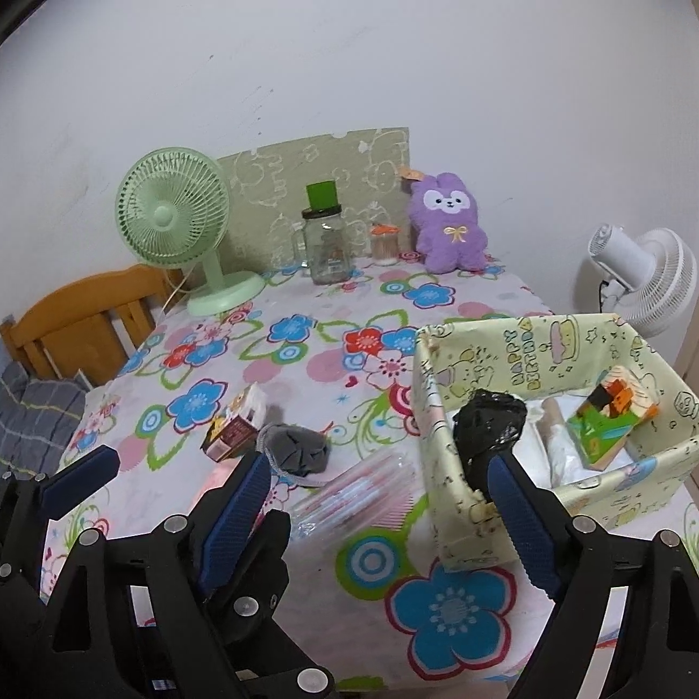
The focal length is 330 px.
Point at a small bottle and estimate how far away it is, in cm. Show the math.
Position in the image: (328, 258)
Edges: (303, 237), (344, 230)
Apparent size = √((344 - 303)² + (237 - 230)²) = 42 px
True size ≈ 7.3 cm
Distance from the camera = focal length · true size / apparent size = 330 · 7.3 / 42 = 57.4 cm
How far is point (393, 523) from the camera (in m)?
0.23
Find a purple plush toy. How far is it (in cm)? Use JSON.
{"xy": [442, 209], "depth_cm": 55.9}
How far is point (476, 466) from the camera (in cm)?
19.9
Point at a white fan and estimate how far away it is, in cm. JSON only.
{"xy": [651, 272], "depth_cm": 53.2}
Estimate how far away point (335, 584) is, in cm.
19.2
